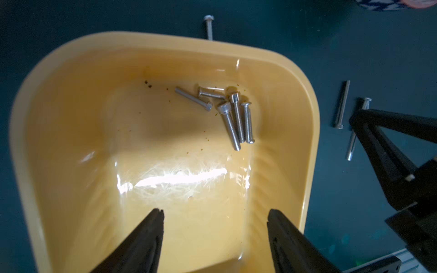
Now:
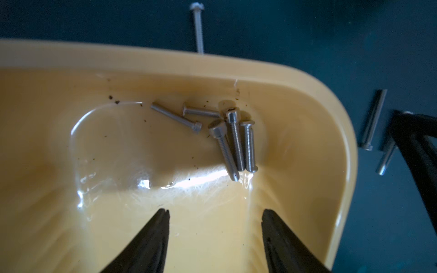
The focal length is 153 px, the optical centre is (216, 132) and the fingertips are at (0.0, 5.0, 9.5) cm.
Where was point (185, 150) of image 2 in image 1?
[199, 125]
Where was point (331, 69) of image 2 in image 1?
[307, 64]
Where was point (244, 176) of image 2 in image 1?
[244, 149]
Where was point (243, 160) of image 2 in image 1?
[243, 133]
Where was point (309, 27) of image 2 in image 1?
[288, 33]
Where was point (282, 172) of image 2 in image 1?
[274, 139]
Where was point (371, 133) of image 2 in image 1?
[341, 115]
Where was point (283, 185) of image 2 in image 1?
[275, 149]
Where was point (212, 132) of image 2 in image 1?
[219, 109]
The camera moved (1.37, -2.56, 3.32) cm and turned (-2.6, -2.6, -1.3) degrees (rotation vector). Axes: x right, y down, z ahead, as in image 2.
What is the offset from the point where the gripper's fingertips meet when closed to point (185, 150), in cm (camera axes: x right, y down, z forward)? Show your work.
Match in image 1: (199, 125)
Lens distortion: small
Without the rotation = (199, 125) rotated by (2.6, 2.6, 1.3) degrees = (206, 118)
Parallax in y = 118 - 150 = -32 px
Pixels from centre = 118 - 132 = -14 px
Depth = (focal length × move down - pixels from centre × move ahead) / parallax = (153 × (-2.56) - (-14) × 3.32) / (-32) = (-391.68 - (-46.48)) / (-32) = -345.2 / (-32) = 10.8 cm
Right of the camera = (x - centre x) × depth / focal length = (185 - 216) × 10.8 / 153 = -2.2 cm
Down from the camera = (y - centre y) × depth / focal length = (150 - 132) × 10.8 / 153 = 1.3 cm
Offset = (right, down, depth) - fingertips = (-2.2, 1.3, 10.8) - (0.0, 5.0, 9.5) = (-2.2, -3.7, 1.3) cm
Between the fingers? no
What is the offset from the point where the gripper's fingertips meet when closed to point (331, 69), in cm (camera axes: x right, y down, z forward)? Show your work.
Match in image 1: (307, 64)
Lens distortion: small, but non-square pixels can throw off triangulation
Depth by eye ≈ 12.6 cm
Right of the camera ≈ 9.5 cm
Down from the camera ≈ -4.9 cm
Offset = (right, down, depth) - fingertips = (9.5, -4.9, 12.6) - (0.0, 5.0, 9.5) = (9.5, -9.9, 3.1) cm
Between the fingers? no
